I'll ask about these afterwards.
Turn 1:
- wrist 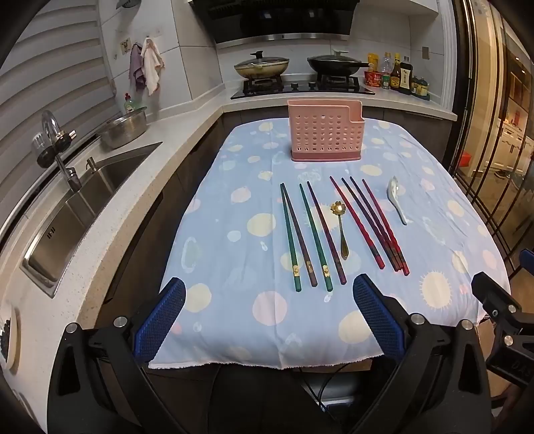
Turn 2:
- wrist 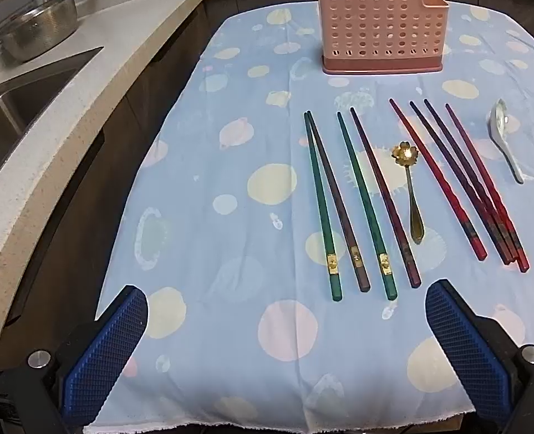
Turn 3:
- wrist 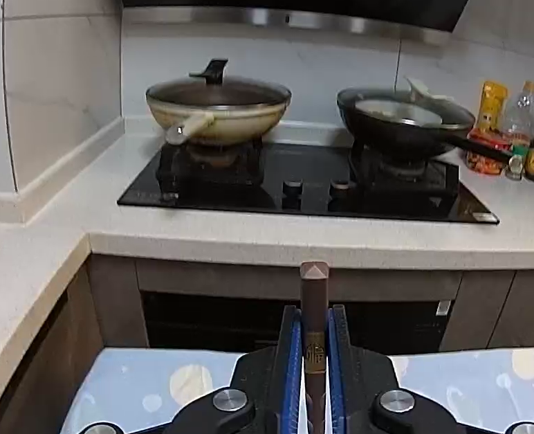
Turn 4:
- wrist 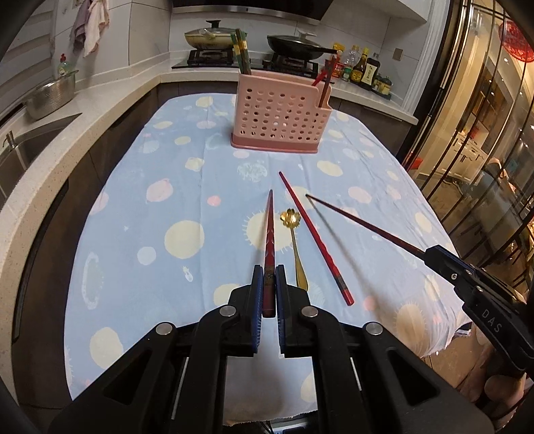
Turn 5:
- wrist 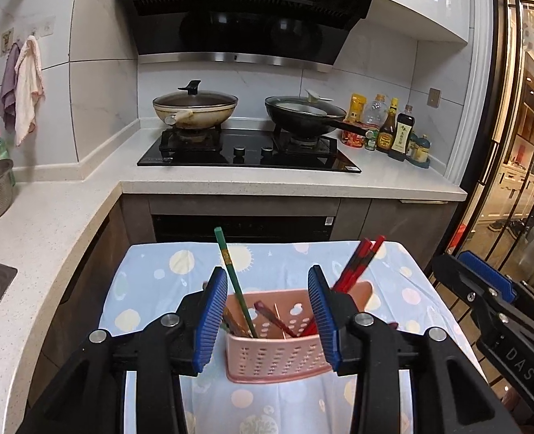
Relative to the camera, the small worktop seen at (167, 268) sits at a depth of 462mm.
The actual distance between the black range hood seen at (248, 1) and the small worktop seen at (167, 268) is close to 887mm.
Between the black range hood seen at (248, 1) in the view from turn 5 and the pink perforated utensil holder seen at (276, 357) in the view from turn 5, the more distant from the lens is the black range hood.
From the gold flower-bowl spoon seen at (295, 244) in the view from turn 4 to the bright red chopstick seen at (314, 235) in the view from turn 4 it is 30mm.
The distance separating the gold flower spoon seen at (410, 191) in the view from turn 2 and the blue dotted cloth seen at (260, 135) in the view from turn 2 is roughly 183mm.
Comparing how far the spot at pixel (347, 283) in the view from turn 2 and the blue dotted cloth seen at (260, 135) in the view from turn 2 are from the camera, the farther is the blue dotted cloth seen at (260, 135) in the view from turn 2.
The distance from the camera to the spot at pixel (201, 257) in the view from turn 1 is 320mm.
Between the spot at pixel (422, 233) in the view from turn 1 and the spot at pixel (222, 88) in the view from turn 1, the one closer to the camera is the spot at pixel (422, 233) in the view from turn 1.
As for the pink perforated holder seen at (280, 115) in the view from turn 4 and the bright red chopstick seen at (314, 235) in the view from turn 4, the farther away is the pink perforated holder.
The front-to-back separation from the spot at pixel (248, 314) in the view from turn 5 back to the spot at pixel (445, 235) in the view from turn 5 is 717mm.
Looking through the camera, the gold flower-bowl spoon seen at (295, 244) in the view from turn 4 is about 262mm away.
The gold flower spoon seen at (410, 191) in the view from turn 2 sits 307mm from the camera.
